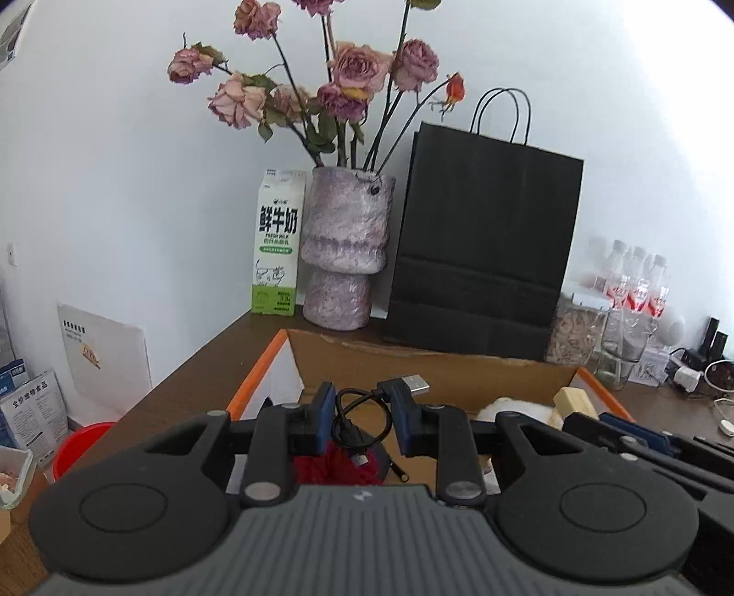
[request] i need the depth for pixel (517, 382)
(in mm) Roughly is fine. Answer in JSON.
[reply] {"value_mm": 332}
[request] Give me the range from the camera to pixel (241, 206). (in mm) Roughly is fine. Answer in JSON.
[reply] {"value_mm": 595}
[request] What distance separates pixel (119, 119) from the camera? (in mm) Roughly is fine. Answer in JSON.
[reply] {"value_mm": 559}
